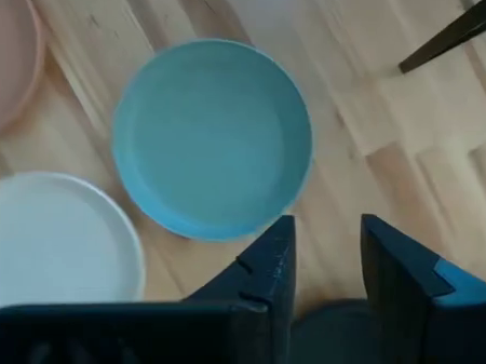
range to the pale blue-green plate	34.2 cm
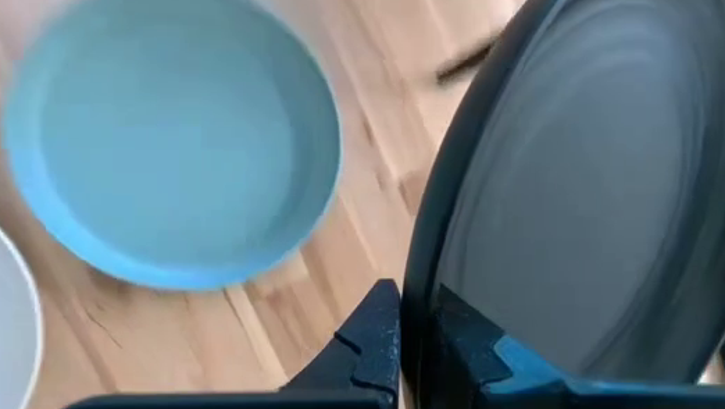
range to the pale blue-green plate	27.8 cm
